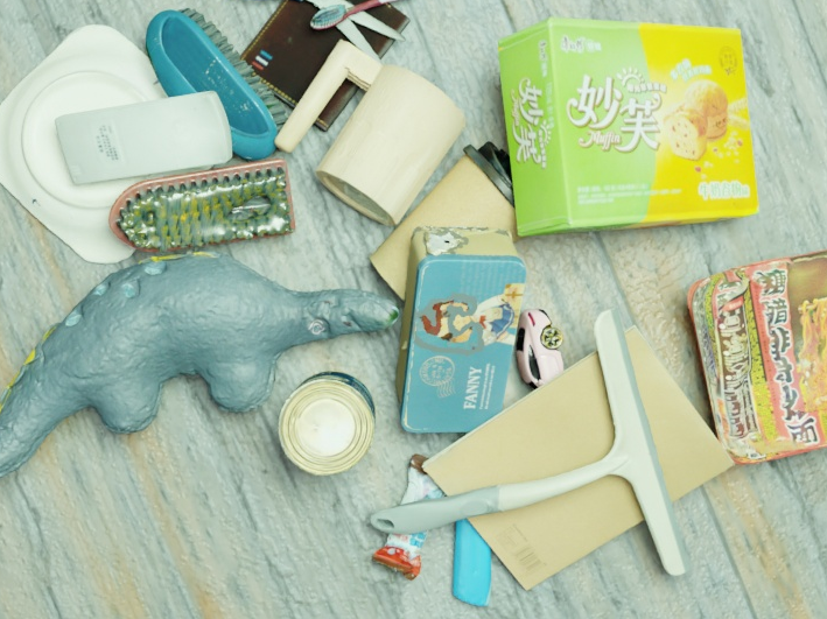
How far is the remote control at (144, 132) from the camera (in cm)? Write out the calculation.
Edge pixels: (62, 154), (229, 126)
Actual size parallel to the image plane ≈ 13.3 cm
Size in pixels = √((229 - 62)² + (154 - 126)²) = 169 px
Focal length ≈ 1070 px
Distance = focal length · actual size / size in pixels = 1070 · 13.3 / 169 = 84.2 cm
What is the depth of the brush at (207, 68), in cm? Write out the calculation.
Edge pixels: (153, 17), (273, 153)
Actual size parallel to the image plane ≈ 14.7 cm
Size in pixels = √((273 - 153)² + (153 - 17)²) = 181 px
Distance = focal length · actual size / size in pixels = 1070 · 14.7 / 181 = 86.9 cm
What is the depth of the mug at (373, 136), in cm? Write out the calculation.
Edge pixels: (307, 88), (434, 172)
Actual size parallel to the image plane ≈ 12.4 cm
Size in pixels = √((434 - 307)² + (172 - 88)²) = 152 px
Distance = focal length · actual size / size in pixels = 1070 · 12.4 / 152 = 87.3 cm
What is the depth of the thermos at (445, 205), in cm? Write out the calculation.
Edge pixels: (505, 150), (387, 285)
Actual size parallel to the image plane ≈ 14.8 cm
Size in pixels = √((505 - 387)² + (285 - 150)²) = 179 px
Distance = focal length · actual size / size in pixels = 1070 · 14.8 / 179 = 88.5 cm
